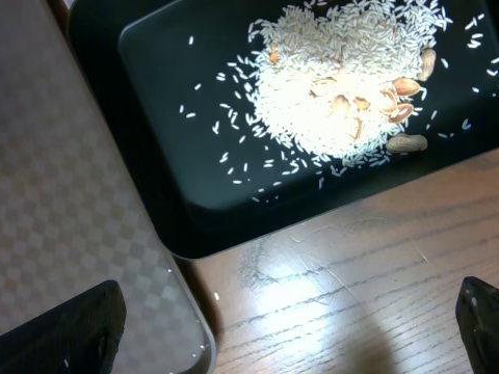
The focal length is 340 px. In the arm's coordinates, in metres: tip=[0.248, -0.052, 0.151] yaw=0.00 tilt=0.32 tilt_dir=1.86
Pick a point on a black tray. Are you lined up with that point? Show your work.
Black tray: at (145, 69)
Spot straight below the gripper: (304, 212)
Gap right in the image: about -0.122 m
Gap up in the image: about 0.103 m
Image right, in the arm's axes = (cos(yaw), sin(yaw)) = (cos(0.00), sin(0.00)) = (1.000, 0.000)
Image up, in the arm's axes = (-sin(yaw), cos(yaw)) = (0.000, 1.000)
Move = gap right * image right + gap up * image up = -0.122 * (1.000, 0.000) + 0.103 * (0.000, 1.000) = (-0.122, 0.103) m
New position = tip + move = (0.248, -0.052) + (-0.122, 0.103) = (0.126, 0.051) m
Length of the move = sqrt((-0.122)^2 + 0.103^2) = 0.160 m
Lined up (within 0.02 m)? 0.160 >= 0.02, so no
